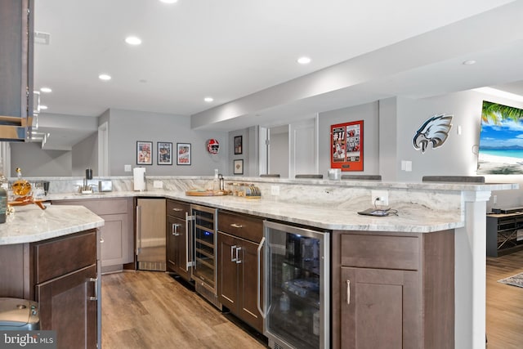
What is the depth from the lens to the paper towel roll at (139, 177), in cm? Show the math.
Opposite edges: (139, 167), (139, 191)
True size parallel to the image plane ≈ 33.6 cm
Apparent size = 191 − 167 = 24 px
Focal length ≈ 350 px
Distance from the camera = focal length × true size ÷ apparent size = 350 × 33.6 ÷ 24 = 490.0 cm
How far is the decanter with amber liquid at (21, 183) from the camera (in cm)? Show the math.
Opposite edges: (18, 167), (20, 200)
True size parallel to the image plane ≈ 22.8 cm
Apparent size = √((20 − 18)² + (200 − 167)²) = 33 px
Distance from the camera = focal length × true size ÷ apparent size = 350 × 22.8 ÷ 33 = 241.8 cm
